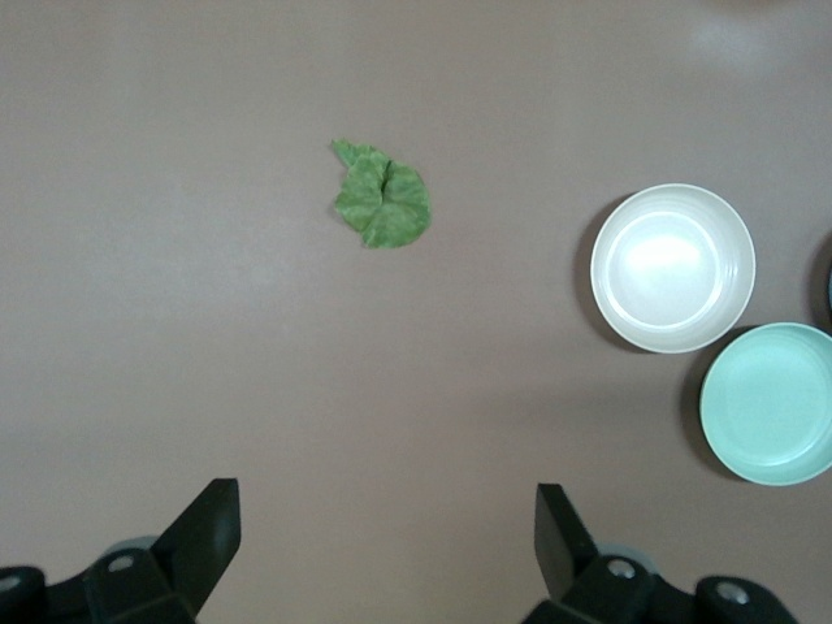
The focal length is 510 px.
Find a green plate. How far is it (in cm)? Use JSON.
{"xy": [767, 389], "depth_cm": 62.0}
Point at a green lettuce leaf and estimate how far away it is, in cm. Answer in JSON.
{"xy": [382, 200], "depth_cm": 58.7}
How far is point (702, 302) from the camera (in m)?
0.610
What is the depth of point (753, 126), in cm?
60.7
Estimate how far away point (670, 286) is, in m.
0.609
